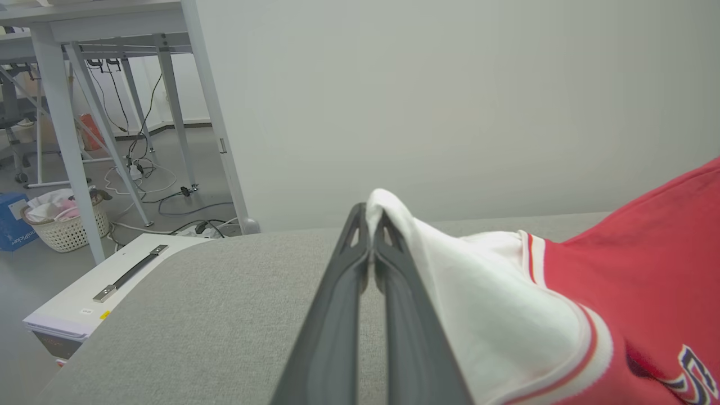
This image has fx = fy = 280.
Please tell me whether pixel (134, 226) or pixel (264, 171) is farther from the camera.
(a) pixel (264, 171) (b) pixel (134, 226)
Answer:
(b) pixel (134, 226)
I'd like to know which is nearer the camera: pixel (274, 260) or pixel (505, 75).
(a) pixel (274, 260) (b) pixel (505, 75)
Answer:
(a) pixel (274, 260)
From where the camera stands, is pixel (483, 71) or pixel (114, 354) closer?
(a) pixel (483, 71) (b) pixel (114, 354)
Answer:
(b) pixel (114, 354)
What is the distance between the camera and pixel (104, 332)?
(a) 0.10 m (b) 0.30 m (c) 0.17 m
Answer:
(b) 0.30 m
